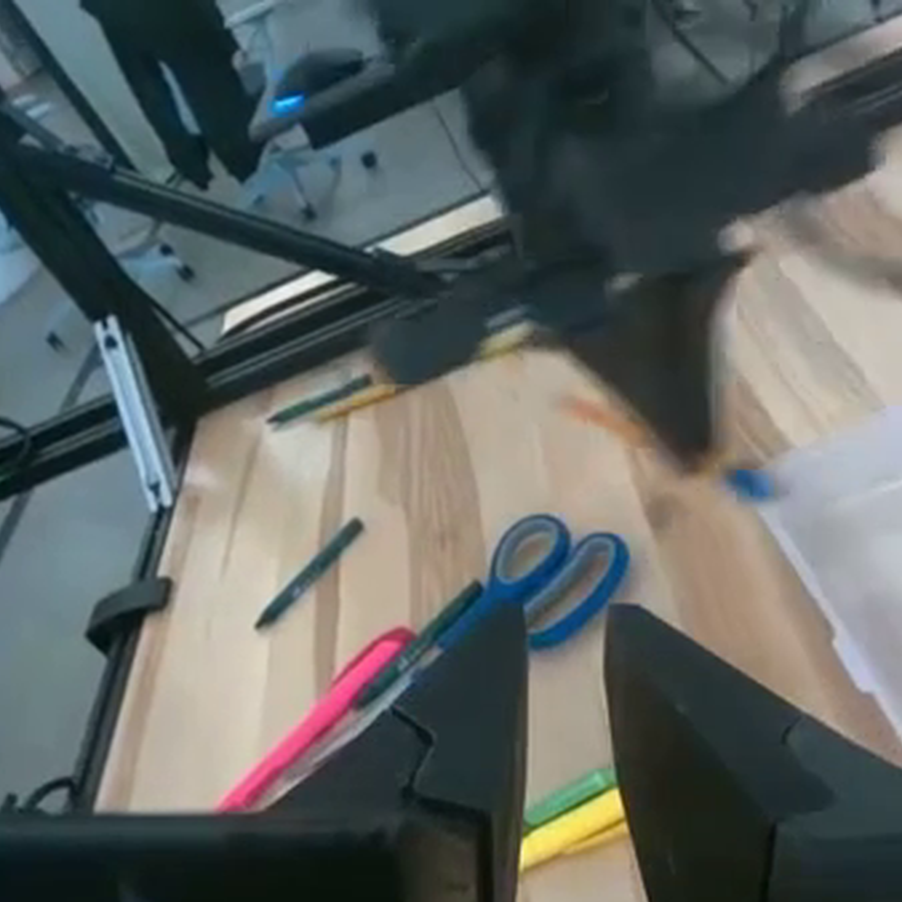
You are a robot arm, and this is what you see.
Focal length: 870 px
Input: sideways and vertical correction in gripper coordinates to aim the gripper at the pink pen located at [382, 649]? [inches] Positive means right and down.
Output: [-2.4, 6.9]
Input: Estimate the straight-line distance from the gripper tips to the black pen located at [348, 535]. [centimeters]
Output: 42.6
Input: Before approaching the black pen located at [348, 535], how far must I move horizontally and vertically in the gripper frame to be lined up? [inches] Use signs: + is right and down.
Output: [-3.6, 6.1]
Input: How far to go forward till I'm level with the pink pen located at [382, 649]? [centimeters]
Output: 28.6
